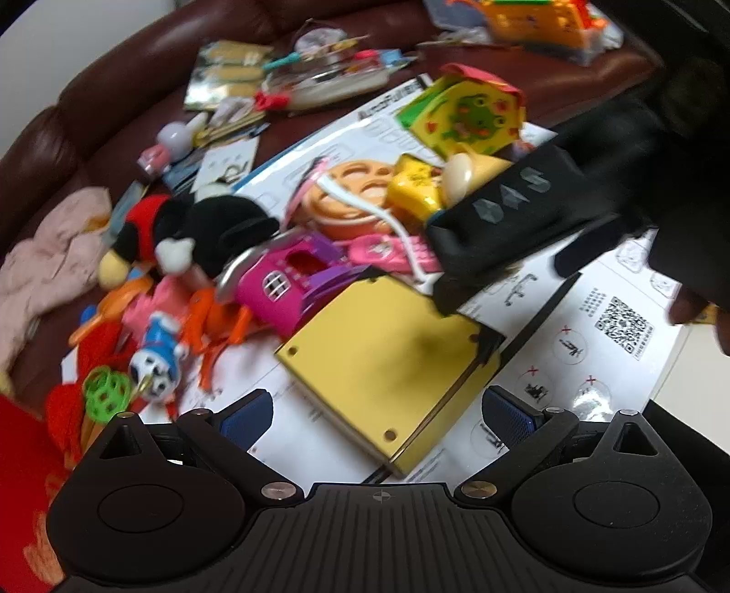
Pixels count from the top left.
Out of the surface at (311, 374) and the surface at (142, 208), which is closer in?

Going with the surface at (311, 374).

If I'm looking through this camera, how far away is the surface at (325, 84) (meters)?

Around 0.626 metres.

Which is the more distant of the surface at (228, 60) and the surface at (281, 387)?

Probably the surface at (228, 60).

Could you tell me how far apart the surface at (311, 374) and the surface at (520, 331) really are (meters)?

~0.163 metres

